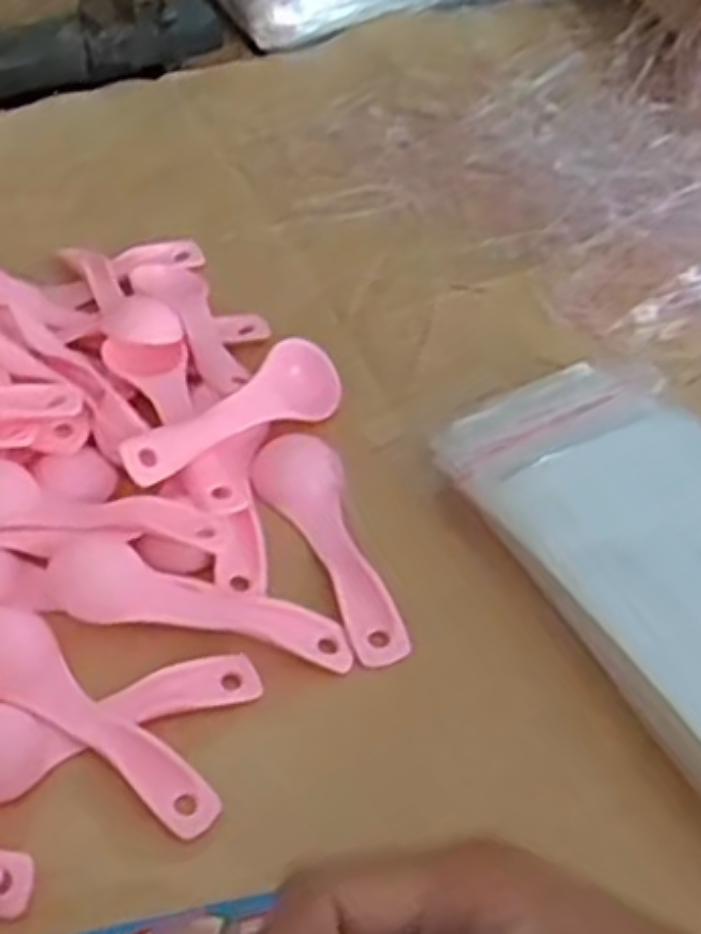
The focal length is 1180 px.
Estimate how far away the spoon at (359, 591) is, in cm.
45.4
